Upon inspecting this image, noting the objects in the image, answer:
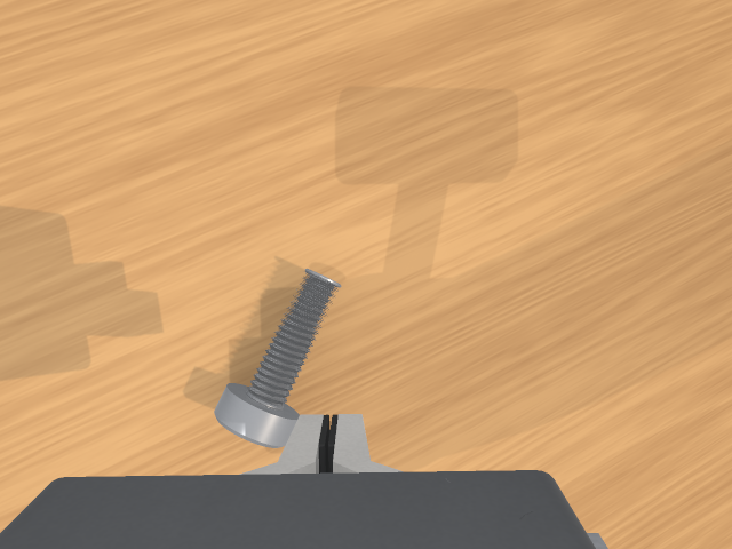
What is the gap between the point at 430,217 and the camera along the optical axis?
0.239 meters

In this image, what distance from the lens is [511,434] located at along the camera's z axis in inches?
9.96

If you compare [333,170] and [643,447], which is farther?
[643,447]

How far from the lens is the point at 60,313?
204 mm

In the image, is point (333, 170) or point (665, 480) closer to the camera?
point (333, 170)

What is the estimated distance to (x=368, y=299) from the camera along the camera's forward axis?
0.766ft

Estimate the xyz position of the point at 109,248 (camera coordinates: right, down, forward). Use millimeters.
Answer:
(-96, -10, 208)

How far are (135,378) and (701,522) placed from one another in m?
0.282

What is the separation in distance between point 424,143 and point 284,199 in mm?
65

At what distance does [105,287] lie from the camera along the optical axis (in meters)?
0.208

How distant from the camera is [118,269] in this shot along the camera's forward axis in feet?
0.685

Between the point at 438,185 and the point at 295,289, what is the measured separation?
0.076 meters

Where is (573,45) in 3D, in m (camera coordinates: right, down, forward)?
(0.095, -0.105, 0.253)

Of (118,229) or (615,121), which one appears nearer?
(118,229)

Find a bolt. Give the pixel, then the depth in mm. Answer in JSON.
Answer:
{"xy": [277, 372], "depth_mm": 202}

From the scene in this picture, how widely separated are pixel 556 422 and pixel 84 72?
0.246 metres

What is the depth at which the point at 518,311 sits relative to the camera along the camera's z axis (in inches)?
9.89

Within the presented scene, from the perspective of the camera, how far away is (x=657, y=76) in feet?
0.868
